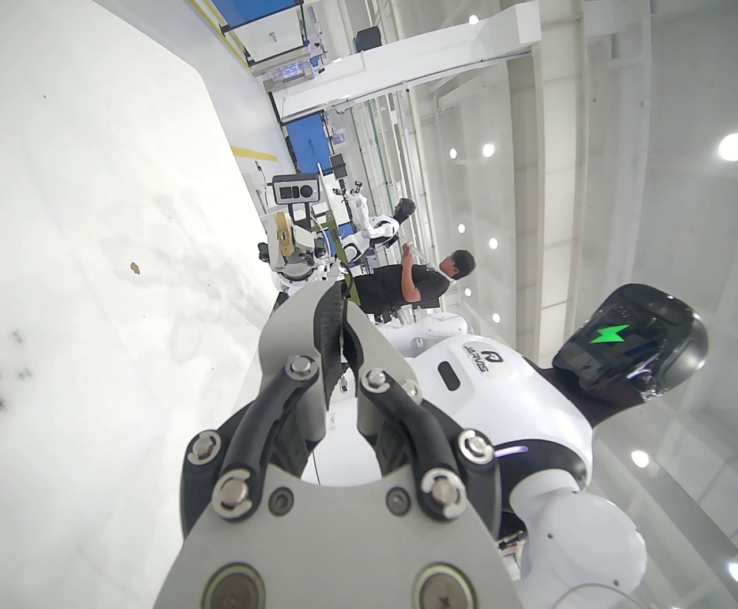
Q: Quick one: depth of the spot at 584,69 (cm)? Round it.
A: 261 cm.
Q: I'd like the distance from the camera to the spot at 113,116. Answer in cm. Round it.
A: 33 cm.
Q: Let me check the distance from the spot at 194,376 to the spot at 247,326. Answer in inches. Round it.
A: 8 in.
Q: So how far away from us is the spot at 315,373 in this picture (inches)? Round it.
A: 4 in.
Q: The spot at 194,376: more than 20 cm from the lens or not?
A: Yes.
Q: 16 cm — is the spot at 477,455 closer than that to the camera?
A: Yes.
